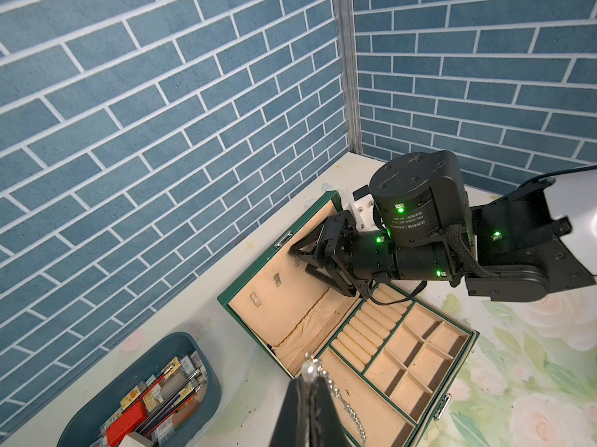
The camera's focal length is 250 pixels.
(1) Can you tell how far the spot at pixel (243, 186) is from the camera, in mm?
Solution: 664 mm
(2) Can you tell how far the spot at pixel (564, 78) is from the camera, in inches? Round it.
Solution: 17 in
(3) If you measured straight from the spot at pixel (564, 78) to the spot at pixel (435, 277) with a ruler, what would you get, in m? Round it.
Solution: 0.48 m
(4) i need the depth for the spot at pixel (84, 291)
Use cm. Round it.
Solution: 50 cm
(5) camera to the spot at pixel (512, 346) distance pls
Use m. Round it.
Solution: 0.37 m
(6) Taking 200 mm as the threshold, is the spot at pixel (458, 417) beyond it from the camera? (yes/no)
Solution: Yes
